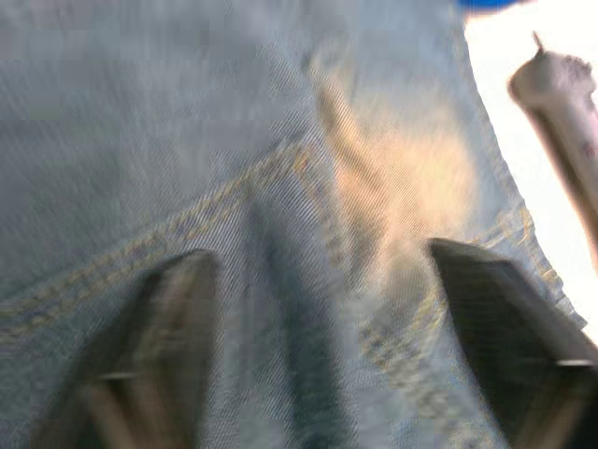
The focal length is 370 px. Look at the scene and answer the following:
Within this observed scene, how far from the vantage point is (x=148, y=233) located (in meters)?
0.109

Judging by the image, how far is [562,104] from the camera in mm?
299

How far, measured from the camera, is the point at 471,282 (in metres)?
0.080

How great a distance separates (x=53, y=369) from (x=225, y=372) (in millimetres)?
43

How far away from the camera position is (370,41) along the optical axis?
19.8 cm

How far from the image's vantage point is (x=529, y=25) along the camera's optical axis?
13.05 inches

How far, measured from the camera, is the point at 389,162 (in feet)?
0.600

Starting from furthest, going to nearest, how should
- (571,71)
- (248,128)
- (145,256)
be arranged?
(571,71), (248,128), (145,256)

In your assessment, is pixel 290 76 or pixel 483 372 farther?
pixel 290 76

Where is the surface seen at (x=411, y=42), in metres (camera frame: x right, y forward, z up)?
(0.069, 0.222, 0.109)

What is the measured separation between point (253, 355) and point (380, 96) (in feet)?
0.480

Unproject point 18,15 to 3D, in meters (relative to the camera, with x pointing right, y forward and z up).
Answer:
(-0.082, 0.106, 0.060)

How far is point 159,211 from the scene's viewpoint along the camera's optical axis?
112mm

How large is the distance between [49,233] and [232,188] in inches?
2.14

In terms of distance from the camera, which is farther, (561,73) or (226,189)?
(561,73)

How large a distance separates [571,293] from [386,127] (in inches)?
7.93

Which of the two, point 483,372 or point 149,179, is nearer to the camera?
point 483,372

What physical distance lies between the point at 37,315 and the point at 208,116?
7.9cm

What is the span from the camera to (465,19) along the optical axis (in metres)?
0.273

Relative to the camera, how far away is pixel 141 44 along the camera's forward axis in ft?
0.400

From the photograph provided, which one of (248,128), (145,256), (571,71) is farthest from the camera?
(571,71)

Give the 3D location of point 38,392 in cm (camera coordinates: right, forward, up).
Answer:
(-6.2, 8.7, -4.1)

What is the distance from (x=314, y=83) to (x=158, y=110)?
72 mm
